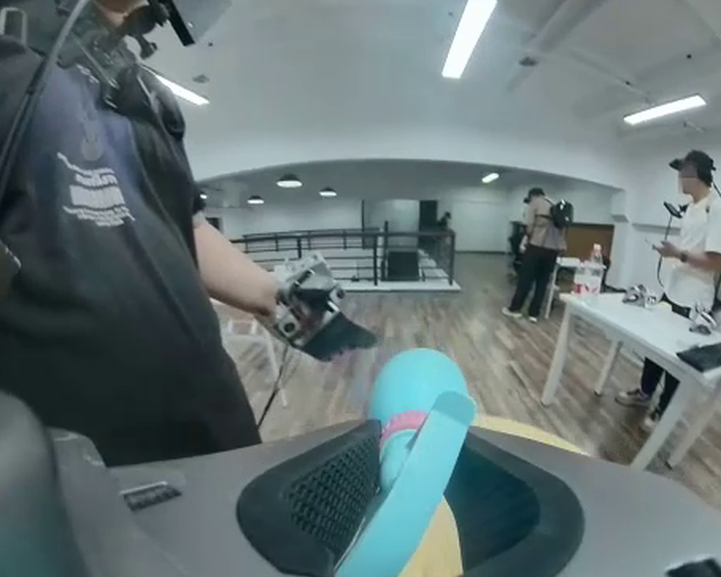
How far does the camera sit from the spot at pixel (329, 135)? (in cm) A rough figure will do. That's 389 cm.
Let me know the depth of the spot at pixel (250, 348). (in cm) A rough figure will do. Its depth is about 254 cm.
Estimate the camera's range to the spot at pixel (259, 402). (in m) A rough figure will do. Somewhere near 1.70 m.
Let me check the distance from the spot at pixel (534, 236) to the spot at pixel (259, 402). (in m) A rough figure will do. I get 3.40 m.
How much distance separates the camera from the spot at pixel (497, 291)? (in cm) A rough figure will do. Somewhere near 405 cm.
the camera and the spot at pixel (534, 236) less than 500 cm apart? Yes.
